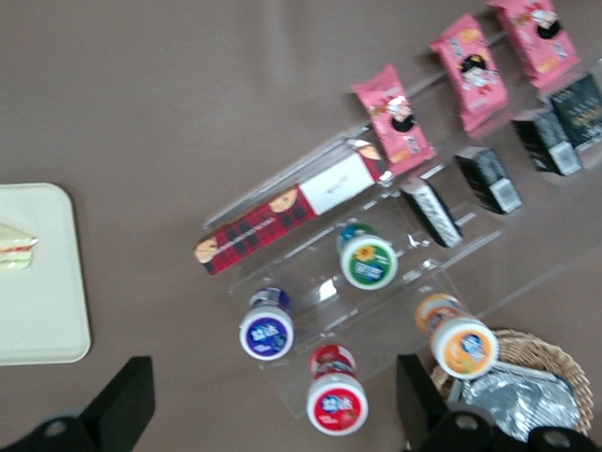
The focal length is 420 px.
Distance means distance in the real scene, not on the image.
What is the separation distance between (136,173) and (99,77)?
0.135 meters

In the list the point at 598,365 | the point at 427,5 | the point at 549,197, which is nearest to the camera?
the point at 427,5

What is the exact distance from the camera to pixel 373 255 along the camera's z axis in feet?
1.368

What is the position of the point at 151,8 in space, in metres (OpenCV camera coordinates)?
(-0.196, -0.284, 0.533)

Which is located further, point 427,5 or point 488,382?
point 488,382

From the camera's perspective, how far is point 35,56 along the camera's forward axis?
547 mm

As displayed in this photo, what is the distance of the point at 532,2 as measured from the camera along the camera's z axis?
1.525 ft

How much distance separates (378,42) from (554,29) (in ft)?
0.672

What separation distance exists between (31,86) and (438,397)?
0.642 metres

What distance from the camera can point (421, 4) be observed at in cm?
52.9

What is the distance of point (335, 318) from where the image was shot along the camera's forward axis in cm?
59.8

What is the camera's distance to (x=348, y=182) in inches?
18.15

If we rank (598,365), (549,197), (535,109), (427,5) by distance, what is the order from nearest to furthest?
(535,109)
(427,5)
(549,197)
(598,365)

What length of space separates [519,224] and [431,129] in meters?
0.188

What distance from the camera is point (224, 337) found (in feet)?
2.036

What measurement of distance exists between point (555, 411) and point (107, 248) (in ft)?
2.179

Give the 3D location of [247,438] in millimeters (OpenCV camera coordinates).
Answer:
(-84, 332, 654)

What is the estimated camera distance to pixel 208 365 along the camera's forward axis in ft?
2.067

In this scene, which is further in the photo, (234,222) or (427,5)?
(427,5)

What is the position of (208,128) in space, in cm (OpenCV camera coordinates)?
(-12.6, -13.2, 56.3)

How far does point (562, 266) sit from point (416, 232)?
0.759 feet

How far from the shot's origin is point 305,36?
0.539m

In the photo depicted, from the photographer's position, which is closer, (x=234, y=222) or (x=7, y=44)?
(x=234, y=222)
